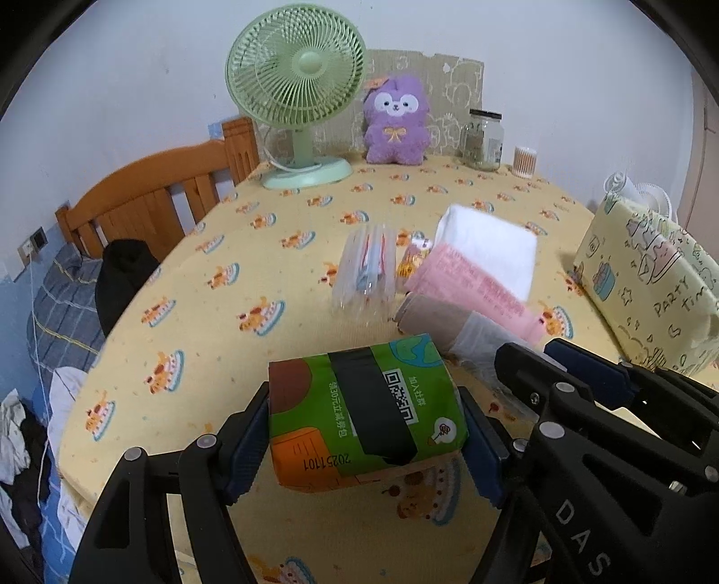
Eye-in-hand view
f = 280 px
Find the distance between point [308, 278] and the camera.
Estimated at 235mm.

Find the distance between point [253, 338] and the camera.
Estimated at 187mm.

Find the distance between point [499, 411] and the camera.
Estimated at 138mm.

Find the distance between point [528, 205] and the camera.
Estimated at 365mm.

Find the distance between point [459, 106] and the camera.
Estimated at 498mm.

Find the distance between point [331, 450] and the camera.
Estimated at 84mm.

